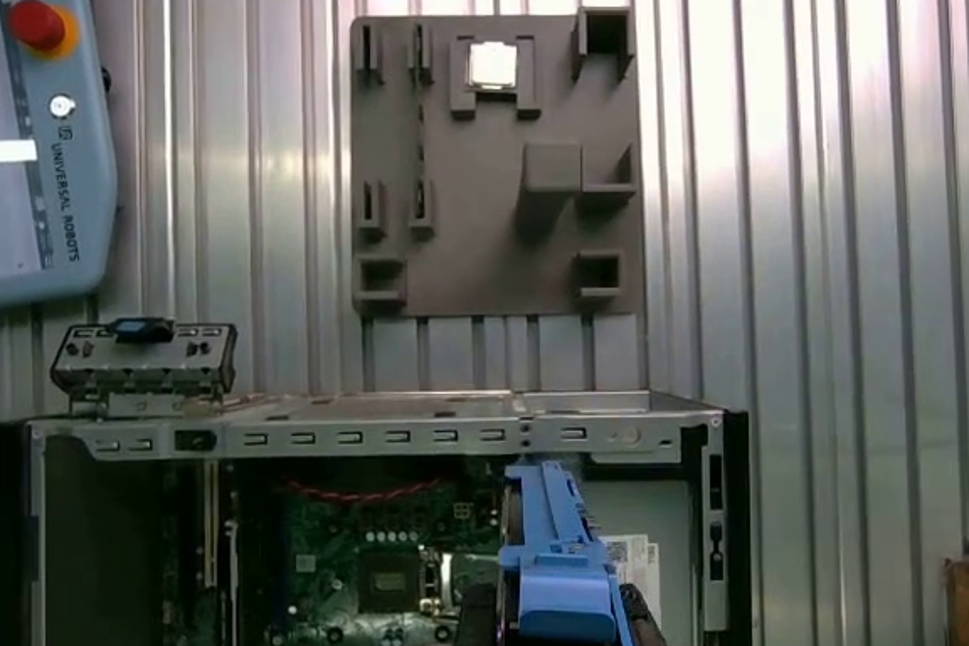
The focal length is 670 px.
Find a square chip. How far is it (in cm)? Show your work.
Pixel: (387, 576)
Edge pixels: (357, 582), (418, 582)
Size in pixels = 418 - 357 = 61 px
Physical size ~ 4.2 cm
Depth = focal length * physical size / size in pixels = 670 * 4.2 / 61 = 46.1 cm
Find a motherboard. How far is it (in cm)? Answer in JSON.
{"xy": [301, 562], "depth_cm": 45.7}
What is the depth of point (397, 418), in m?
0.32
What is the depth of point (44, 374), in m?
0.47
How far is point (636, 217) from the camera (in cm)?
48.1
